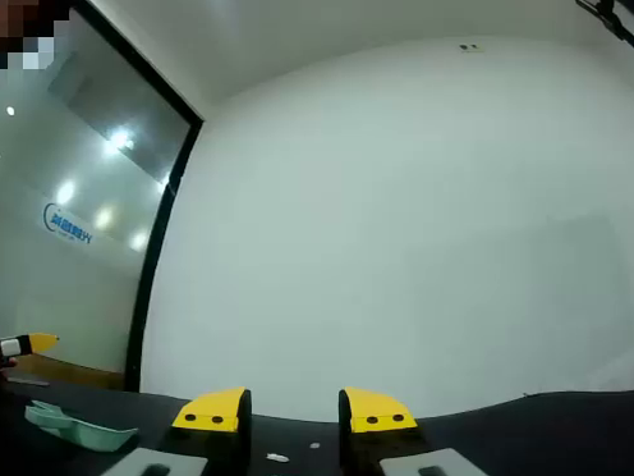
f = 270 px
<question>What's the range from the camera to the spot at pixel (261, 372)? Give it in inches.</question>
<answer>26.9</answer>
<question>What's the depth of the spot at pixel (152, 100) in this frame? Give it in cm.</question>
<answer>119.8</answer>
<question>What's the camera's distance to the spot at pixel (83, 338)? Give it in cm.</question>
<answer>68.4</answer>
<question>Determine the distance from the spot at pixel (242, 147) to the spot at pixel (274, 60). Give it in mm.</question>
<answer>678</answer>
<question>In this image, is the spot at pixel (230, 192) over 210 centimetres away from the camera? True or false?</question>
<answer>false</answer>
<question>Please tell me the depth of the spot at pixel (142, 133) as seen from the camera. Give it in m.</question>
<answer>1.120</answer>
